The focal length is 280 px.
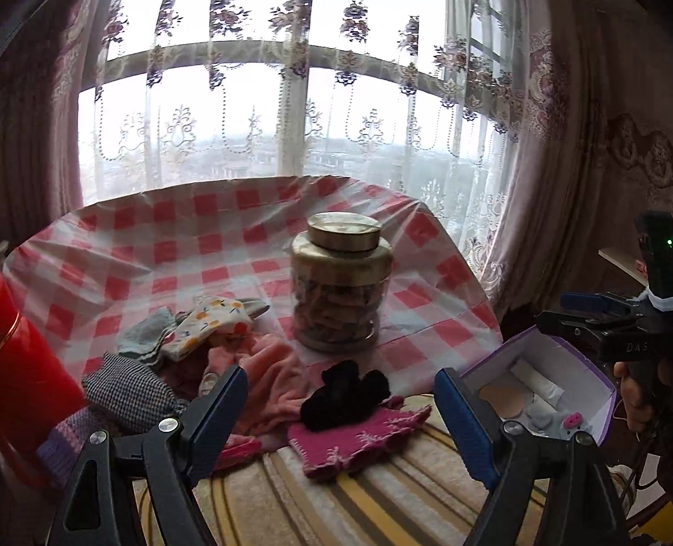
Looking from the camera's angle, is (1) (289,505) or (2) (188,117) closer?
(1) (289,505)

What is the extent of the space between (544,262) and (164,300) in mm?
1855

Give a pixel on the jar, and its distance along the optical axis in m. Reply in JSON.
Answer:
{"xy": [339, 281], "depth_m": 0.319}

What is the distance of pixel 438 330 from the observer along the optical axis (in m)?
0.431

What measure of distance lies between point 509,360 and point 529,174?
908mm

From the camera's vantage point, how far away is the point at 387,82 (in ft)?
2.505

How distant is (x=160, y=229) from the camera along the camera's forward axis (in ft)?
1.871

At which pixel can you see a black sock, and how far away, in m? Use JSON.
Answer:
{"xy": [345, 394], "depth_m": 0.229}

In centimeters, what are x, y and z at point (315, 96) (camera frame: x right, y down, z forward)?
(-6.5, -55.7, 74.2)

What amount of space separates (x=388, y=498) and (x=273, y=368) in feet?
0.621

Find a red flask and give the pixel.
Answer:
(19,364)

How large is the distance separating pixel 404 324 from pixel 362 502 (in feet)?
1.100

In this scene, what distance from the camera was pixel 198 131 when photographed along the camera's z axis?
62.0 cm

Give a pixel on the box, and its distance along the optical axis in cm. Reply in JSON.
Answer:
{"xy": [547, 388], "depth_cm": 40.0}

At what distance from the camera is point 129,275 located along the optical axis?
0.478 meters

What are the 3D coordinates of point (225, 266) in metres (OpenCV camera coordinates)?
(-0.243, -0.018, 0.575)

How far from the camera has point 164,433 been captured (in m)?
0.060

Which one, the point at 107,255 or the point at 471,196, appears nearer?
the point at 107,255

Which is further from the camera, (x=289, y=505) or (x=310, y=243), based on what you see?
(x=310, y=243)

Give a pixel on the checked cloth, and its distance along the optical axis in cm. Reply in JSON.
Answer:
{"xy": [133, 248], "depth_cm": 52.2}

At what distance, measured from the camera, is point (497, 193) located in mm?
1149

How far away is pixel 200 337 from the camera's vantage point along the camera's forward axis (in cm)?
28.7
